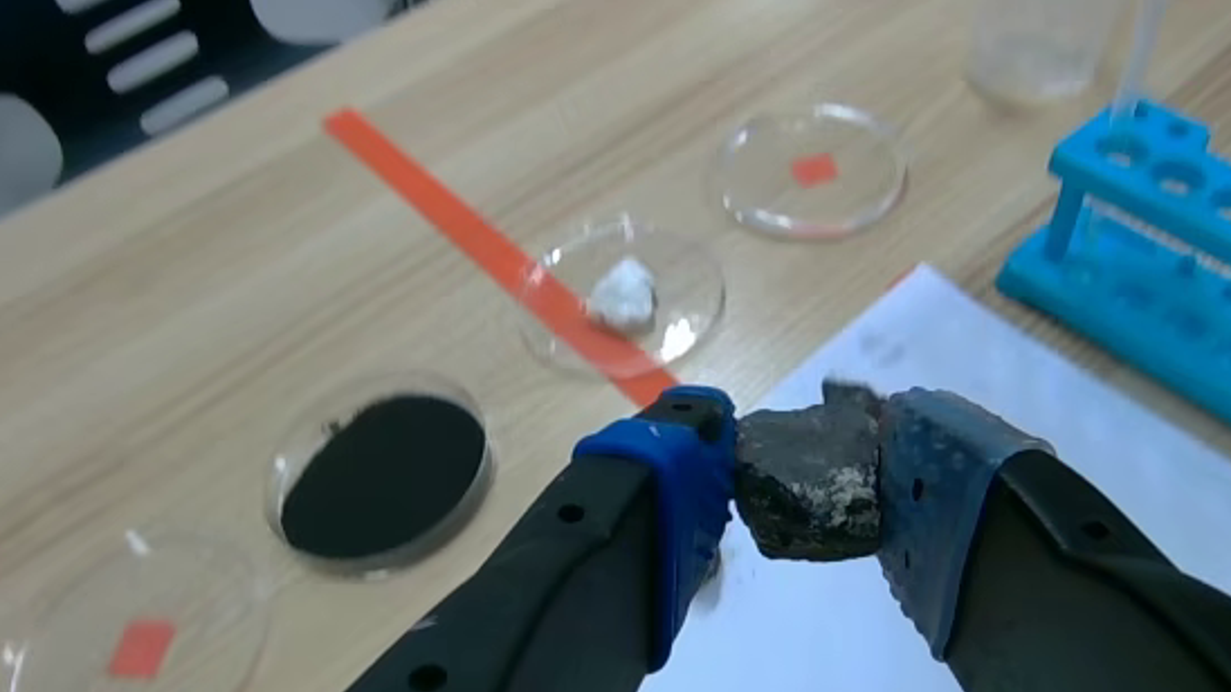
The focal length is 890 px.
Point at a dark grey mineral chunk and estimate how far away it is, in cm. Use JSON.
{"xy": [807, 481], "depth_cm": 14.2}
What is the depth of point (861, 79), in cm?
46.5
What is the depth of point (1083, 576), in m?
0.092
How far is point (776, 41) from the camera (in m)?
0.492
